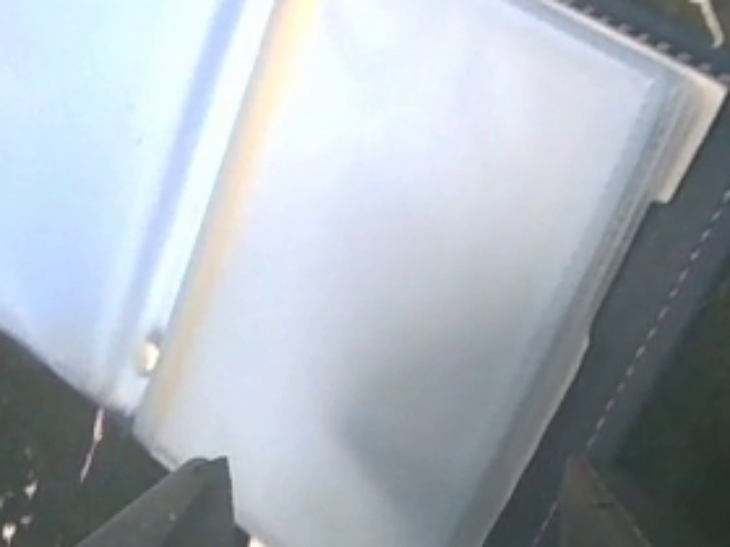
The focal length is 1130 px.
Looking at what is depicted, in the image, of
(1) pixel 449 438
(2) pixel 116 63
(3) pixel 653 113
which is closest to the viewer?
(3) pixel 653 113

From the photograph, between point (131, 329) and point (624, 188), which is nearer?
point (624, 188)

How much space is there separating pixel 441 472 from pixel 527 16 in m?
0.07

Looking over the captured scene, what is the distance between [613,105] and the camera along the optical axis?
0.470 ft

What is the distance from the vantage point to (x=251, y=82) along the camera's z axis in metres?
0.17

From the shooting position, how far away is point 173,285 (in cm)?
18.6

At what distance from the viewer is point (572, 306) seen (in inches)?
6.05

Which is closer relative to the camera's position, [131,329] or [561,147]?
[561,147]

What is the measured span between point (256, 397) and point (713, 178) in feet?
0.25

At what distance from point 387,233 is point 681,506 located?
0.06 meters

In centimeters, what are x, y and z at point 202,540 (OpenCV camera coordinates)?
(-1.8, 3.0, 12.5)

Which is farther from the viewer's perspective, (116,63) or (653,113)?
(116,63)

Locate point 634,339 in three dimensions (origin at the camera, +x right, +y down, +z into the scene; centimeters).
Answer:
(3.8, 0.9, 15.6)

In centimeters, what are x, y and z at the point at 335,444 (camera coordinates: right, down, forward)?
(-0.4, 2.6, 17.1)

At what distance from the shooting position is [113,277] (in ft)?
0.63

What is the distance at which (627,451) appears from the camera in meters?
0.16

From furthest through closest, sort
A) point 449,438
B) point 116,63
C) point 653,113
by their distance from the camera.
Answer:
point 116,63
point 449,438
point 653,113

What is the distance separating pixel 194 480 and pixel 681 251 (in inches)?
2.77

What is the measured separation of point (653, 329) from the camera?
0.15m

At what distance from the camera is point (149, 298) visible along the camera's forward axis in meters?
0.19

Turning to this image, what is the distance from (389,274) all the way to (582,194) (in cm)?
3.1

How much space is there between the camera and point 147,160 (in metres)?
0.18
